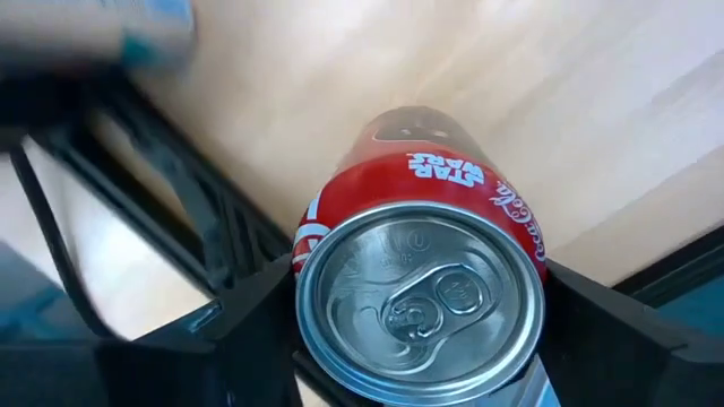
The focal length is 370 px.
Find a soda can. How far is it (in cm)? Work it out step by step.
Position in the image: (419, 260)
Edge pixels: (318, 195), (533, 350)
Apparent span = sqrt((533 - 318)^2 + (350 - 195)^2) = 265 px
Real span: about 6.1 cm
Depth = focal length * real span / apparent span = 370 * 6.1 / 265 = 8.5 cm
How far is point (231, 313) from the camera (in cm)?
6.9
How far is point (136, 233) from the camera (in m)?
0.261
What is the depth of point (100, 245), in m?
0.292
